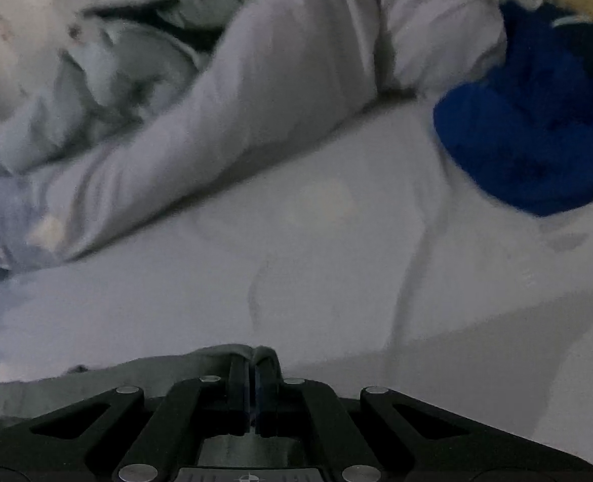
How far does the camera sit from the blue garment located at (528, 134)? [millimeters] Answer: about 399 millimeters
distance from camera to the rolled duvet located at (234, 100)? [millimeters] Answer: about 505 millimeters
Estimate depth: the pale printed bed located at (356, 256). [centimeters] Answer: about 40.8 centimeters
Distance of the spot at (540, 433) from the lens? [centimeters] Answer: about 21.2 centimeters
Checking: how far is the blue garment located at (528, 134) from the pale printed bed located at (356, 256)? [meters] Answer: about 0.272 meters
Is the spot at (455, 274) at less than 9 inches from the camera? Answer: nope
